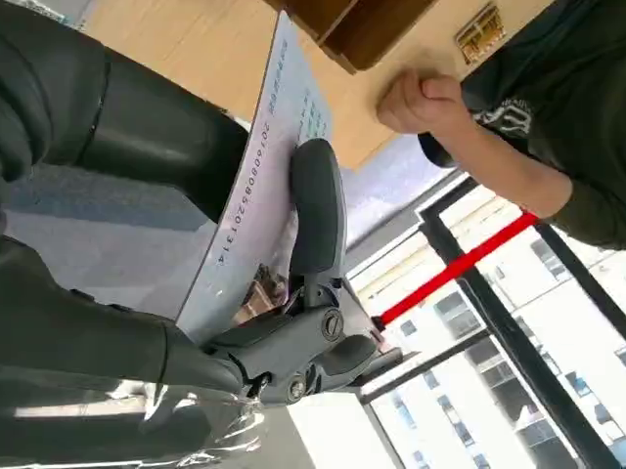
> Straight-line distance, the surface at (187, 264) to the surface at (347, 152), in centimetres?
189.2 cm
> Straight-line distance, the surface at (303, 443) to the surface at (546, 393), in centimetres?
162.0 cm
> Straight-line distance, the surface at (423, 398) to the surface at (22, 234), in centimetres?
289.7 cm
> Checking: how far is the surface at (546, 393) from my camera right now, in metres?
2.791 m
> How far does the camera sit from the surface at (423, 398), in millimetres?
3280 mm
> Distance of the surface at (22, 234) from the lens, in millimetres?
1528 mm
